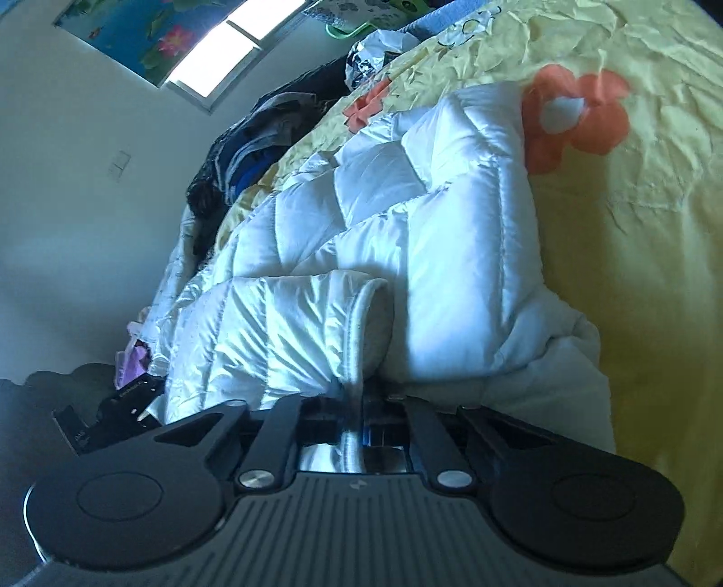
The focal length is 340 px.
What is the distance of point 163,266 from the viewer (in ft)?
6.28

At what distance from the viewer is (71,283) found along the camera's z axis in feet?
5.40

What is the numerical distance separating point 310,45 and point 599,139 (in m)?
2.34

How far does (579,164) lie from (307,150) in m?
0.49

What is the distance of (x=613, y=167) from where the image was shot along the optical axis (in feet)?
0.35

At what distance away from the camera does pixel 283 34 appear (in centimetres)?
164.1

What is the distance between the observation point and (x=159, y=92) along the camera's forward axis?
1500 mm

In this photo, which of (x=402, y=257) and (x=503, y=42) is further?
(x=503, y=42)

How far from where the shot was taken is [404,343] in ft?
0.39

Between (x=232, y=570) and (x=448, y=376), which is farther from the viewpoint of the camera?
(x=448, y=376)

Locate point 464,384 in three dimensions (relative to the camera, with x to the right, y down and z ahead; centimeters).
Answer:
(3.6, 2.7, 10.6)

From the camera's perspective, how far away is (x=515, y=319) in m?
0.10

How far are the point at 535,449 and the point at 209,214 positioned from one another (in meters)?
1.05

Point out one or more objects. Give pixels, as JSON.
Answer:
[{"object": "bedspread", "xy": [655, 234]}]

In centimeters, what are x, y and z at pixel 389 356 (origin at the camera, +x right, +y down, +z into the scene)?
(1.1, 1.9, 11.8)

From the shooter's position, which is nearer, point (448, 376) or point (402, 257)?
point (448, 376)

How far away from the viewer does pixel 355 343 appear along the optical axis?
11.0 centimetres

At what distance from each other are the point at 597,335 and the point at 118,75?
2445 millimetres
